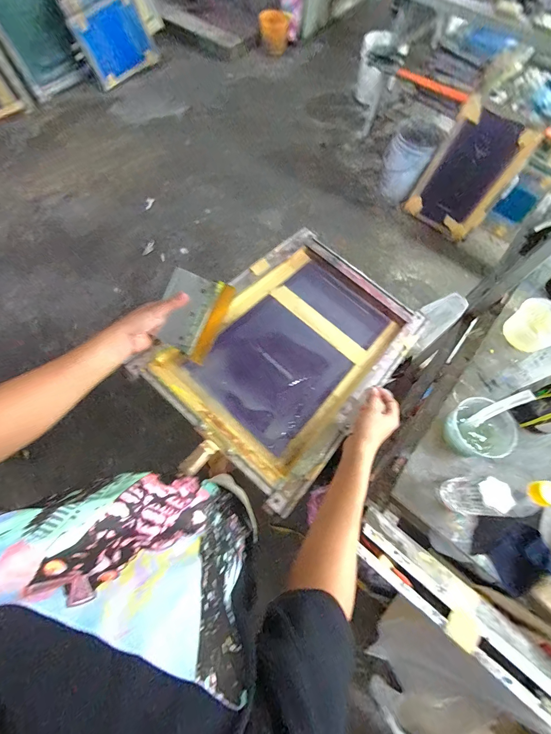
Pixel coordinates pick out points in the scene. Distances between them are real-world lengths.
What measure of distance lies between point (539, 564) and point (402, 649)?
48.9cm

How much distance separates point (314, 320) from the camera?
741 millimetres

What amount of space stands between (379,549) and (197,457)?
0.353 meters

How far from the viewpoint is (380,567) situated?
1.714 ft

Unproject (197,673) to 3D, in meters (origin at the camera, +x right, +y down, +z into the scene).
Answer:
(-0.050, 0.194, 0.194)

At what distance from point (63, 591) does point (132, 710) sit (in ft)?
0.290

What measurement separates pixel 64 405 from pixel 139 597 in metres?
0.352

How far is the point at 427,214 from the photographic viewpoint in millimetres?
2068

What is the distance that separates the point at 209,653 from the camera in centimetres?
21.2

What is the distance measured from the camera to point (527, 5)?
1473mm

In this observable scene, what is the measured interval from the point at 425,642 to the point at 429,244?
6.883 feet

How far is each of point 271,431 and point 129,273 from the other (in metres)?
1.900

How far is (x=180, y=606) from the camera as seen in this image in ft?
0.771

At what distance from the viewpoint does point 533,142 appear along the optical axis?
160.7 centimetres

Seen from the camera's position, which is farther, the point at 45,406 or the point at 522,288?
the point at 522,288

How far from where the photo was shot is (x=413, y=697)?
0.678 metres

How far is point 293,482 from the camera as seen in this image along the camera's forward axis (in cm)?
53.2

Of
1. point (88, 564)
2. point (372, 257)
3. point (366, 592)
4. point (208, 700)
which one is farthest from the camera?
point (372, 257)

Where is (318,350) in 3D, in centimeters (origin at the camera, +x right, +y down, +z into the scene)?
(9.9, -3.8, 69.5)

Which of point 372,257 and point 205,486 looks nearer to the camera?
point 205,486

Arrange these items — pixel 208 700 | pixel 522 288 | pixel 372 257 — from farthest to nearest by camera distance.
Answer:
pixel 372 257
pixel 522 288
pixel 208 700

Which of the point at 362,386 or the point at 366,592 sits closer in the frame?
the point at 362,386

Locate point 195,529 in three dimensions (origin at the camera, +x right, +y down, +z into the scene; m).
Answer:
(-0.097, 0.196, 0.369)
